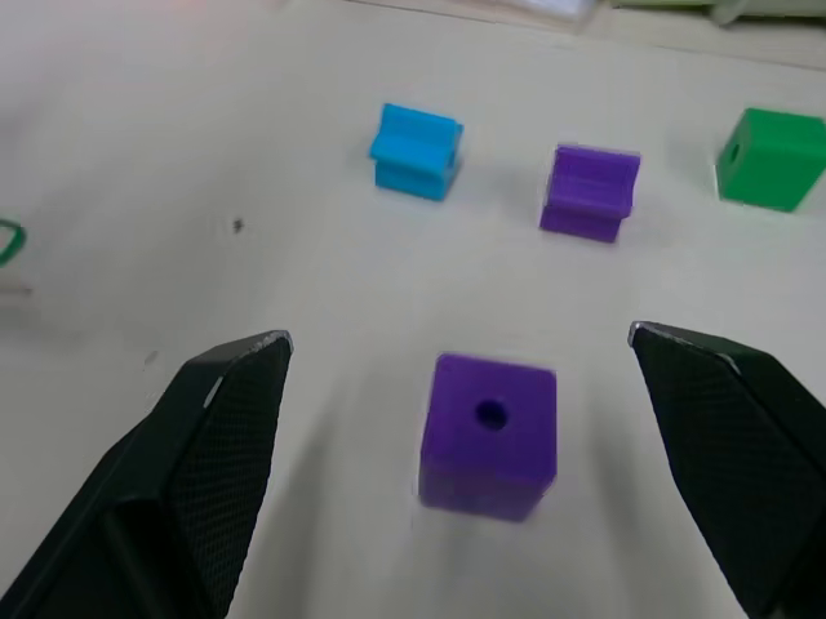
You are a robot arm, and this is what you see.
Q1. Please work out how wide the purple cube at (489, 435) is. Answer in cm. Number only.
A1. 2.8

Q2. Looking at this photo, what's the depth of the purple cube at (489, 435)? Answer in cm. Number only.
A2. 10.8

